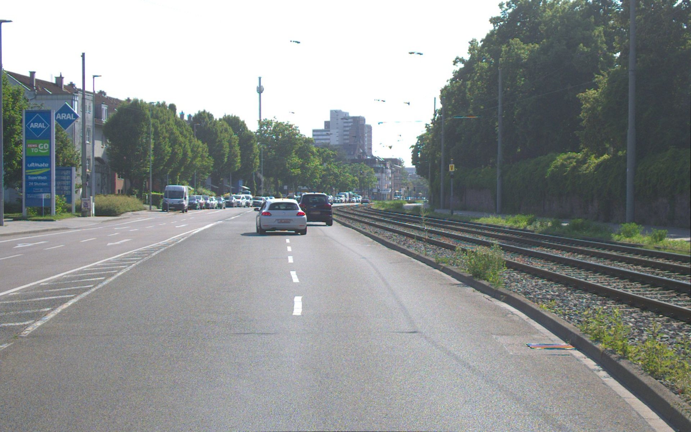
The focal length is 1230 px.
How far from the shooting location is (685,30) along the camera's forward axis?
55547mm

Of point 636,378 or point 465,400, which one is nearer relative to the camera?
point 465,400

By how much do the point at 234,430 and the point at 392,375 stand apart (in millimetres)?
2688

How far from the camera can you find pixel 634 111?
54969 millimetres

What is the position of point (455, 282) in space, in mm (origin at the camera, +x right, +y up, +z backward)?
(1918, -1198, -20990)

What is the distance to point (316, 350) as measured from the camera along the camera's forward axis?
12.1 meters

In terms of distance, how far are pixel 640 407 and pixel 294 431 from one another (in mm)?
2650

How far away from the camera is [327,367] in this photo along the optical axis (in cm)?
1089

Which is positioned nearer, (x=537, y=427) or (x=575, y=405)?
(x=537, y=427)

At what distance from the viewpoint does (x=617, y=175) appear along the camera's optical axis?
57.7 meters

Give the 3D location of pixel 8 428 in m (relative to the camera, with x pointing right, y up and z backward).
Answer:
(-2.18, -1.40, -8.00)

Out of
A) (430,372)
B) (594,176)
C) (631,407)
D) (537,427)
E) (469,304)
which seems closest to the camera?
(537,427)

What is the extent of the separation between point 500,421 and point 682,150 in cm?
4157

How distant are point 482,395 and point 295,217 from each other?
120 ft

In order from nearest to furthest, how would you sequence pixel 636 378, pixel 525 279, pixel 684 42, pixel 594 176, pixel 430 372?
pixel 636 378
pixel 430 372
pixel 525 279
pixel 684 42
pixel 594 176

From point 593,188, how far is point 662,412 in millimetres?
54763

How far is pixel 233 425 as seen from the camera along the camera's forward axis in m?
8.15

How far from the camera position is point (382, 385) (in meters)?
9.88

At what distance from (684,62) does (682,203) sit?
7.93 m

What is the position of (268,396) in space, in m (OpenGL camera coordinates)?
(-0.56, -1.39, -9.32)

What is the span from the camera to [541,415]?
28.7 ft

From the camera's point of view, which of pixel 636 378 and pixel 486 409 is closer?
pixel 486 409

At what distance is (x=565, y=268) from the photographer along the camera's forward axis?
25.7 meters
